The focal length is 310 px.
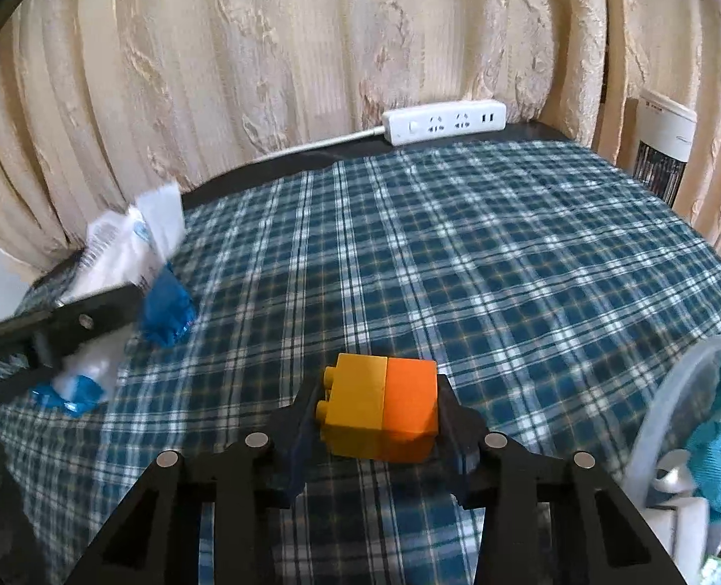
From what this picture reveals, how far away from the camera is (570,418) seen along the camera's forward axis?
0.113 m

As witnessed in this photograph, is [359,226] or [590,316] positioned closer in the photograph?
[590,316]

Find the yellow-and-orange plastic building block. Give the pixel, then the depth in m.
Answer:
(381, 407), 0.096 m

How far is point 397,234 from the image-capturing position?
0.234m

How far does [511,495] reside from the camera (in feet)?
0.166

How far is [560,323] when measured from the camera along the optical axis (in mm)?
150

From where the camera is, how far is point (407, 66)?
0.332m

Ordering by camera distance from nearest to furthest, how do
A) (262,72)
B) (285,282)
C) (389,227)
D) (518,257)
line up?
(518,257), (285,282), (389,227), (262,72)

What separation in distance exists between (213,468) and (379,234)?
0.203m

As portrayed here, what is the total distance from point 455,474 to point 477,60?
1.533 ft

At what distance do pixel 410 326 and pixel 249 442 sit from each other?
11.7cm

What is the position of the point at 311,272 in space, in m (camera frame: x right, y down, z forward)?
(-0.035, -0.015, 0.222)

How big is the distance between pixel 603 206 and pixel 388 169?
23.1 centimetres

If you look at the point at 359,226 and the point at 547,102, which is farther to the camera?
the point at 547,102

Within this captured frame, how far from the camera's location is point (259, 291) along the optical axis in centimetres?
21.8

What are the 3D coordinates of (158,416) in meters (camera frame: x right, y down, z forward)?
(-0.131, 0.078, 0.156)

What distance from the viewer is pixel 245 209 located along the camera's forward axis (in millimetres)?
322

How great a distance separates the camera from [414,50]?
314 mm
